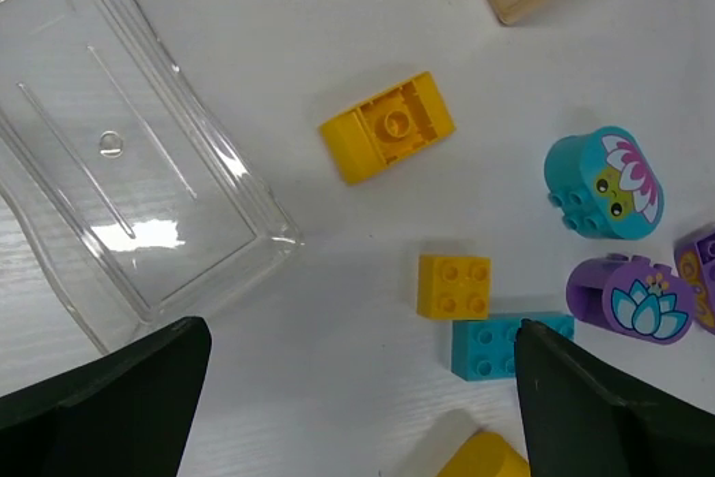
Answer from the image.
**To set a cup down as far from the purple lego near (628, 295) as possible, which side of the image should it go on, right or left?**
left

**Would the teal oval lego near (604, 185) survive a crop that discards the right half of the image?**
no

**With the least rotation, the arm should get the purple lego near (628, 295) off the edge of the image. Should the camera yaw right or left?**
left

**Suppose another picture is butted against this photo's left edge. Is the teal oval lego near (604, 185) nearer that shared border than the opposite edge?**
no

